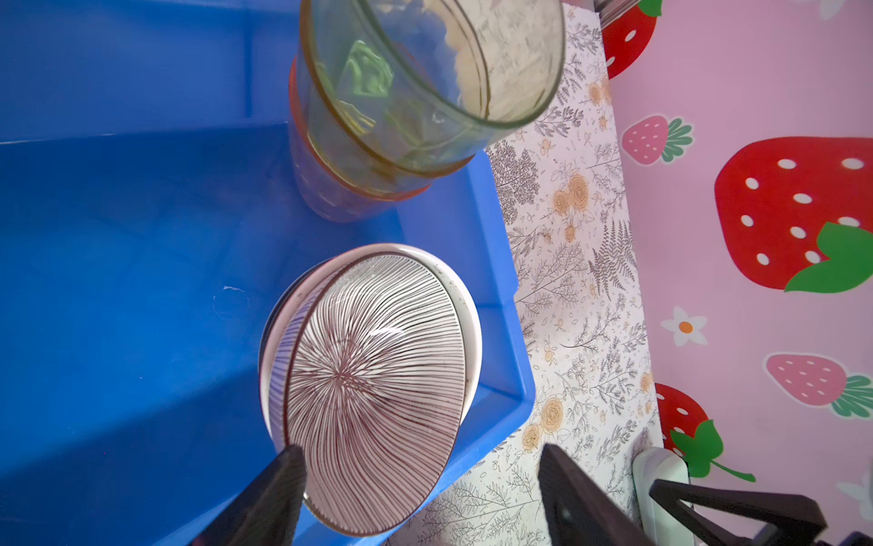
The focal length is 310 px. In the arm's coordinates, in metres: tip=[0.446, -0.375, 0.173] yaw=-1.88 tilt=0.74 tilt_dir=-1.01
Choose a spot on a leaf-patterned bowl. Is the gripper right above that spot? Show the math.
Leaf-patterned bowl: at (368, 374)
Going straight down, the gripper lands at: (346, 400)
Offset right in the image ≈ 0.012 m
Offset up in the image ≈ 0.011 m
Image right, in the arm's axes = (cos(yaw), sin(yaw)) = (cos(-1.88), sin(-1.88)) = (-0.304, -0.953)
Image up, in the arm's axes = (-sin(yaw), cos(yaw)) = (0.953, -0.304)
Move = offset right × image right + offset up × image up = 0.012 × (-0.304, -0.953) + 0.011 × (0.953, -0.304) = (0.007, -0.015) m
Goal = tip + move = (0.446, -0.375) + (0.007, -0.015) = (0.453, -0.390) m
Distance to move = √(0.007² + (-0.015)²) = 0.017 m
Lined up (within 0.02 m)? 0.017 < 0.02, so yes
